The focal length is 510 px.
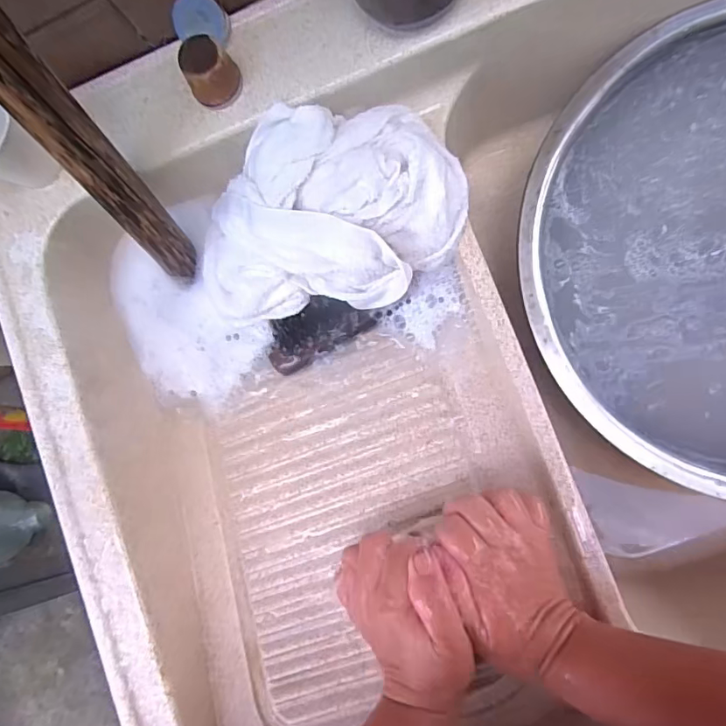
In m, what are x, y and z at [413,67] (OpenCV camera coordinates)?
(0.039, -0.227, 0.391)

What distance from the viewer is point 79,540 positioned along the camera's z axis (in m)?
0.382

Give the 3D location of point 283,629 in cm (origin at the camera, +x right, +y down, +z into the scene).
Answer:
(-6.5, 21.8, 41.8)

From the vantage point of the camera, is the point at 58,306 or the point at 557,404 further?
the point at 557,404

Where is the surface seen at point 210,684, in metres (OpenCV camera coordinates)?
(-0.124, 0.262, 0.415)

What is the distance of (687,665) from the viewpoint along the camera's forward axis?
0.277 meters

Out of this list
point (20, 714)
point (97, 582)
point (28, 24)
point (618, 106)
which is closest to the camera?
point (28, 24)

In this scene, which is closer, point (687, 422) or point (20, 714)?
point (687, 422)

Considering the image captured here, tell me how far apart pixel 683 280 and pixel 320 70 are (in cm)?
34.5

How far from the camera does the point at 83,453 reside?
0.387 metres

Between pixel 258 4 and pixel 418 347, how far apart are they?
29.1 centimetres

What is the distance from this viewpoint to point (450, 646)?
320 millimetres

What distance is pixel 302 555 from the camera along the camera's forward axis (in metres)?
0.430

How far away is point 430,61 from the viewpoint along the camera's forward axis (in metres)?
0.391

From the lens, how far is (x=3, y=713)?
1.247 meters

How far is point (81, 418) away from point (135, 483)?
0.069m

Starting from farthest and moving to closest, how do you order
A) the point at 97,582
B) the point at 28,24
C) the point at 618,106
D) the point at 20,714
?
the point at 20,714
the point at 618,106
the point at 97,582
the point at 28,24

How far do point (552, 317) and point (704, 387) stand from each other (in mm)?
142

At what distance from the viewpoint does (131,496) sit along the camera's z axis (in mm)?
407

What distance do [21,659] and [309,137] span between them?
1.449 metres

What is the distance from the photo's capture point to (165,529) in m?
0.433

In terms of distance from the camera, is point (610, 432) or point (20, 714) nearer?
point (610, 432)

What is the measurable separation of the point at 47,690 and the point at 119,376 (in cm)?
122.7
